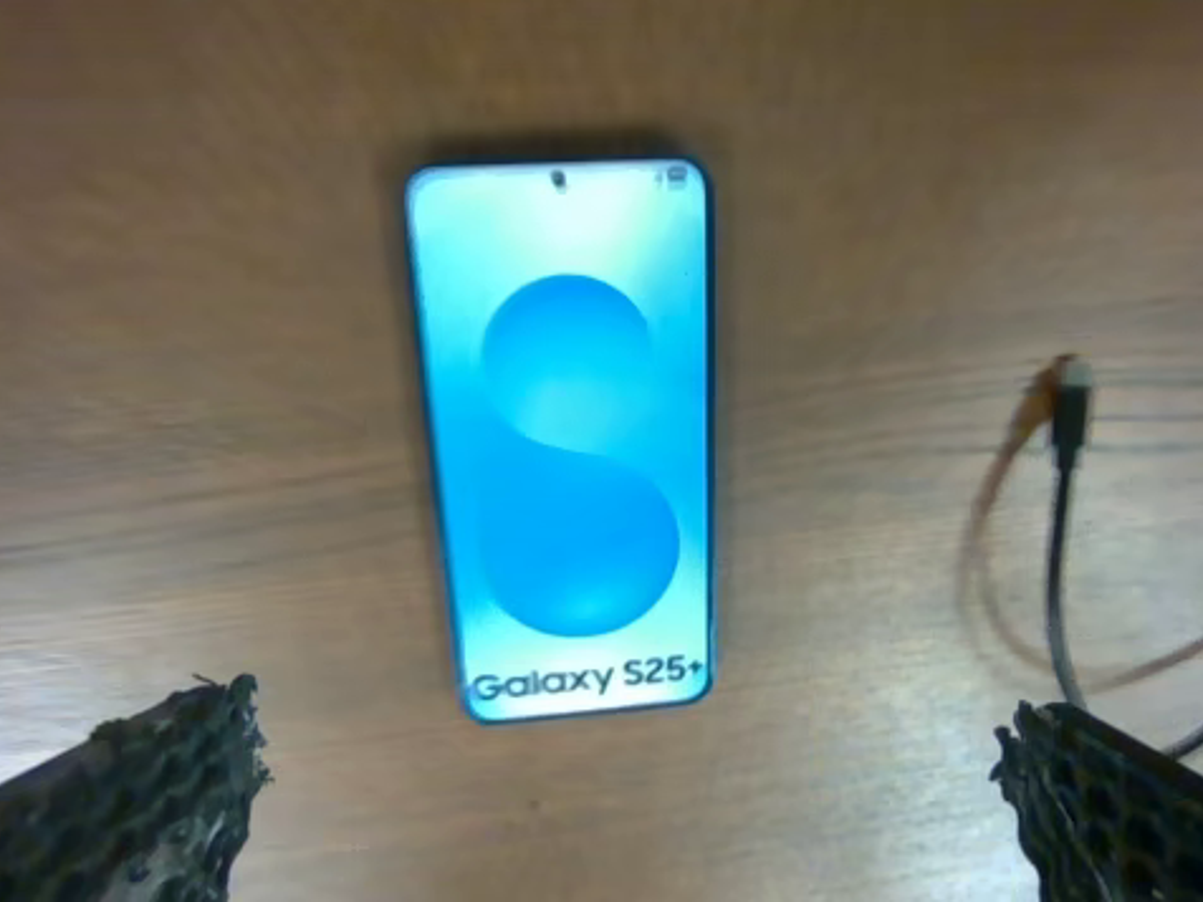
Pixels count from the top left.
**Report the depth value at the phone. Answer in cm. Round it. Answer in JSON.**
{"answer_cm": 20}

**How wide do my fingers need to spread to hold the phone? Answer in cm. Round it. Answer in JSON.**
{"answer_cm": 7}

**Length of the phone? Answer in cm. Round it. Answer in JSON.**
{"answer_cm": 15}

